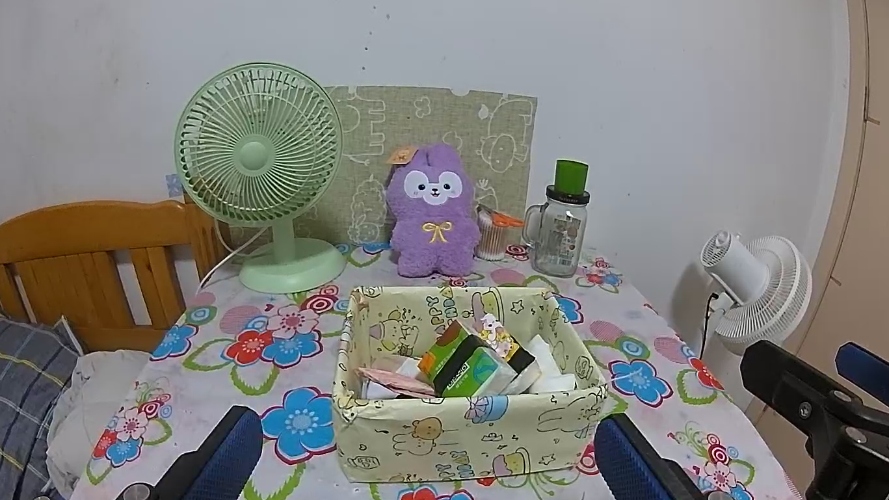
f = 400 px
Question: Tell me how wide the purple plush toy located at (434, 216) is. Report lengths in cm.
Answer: 12.8 cm

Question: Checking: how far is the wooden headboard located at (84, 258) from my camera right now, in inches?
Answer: 25.1 in

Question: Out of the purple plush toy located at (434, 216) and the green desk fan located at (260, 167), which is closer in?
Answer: the green desk fan

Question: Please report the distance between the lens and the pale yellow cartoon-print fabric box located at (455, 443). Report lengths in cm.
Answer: 26.9 cm

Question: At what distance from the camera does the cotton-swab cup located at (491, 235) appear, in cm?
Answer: 66.1 cm

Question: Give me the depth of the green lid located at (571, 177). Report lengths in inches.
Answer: 22.4 in

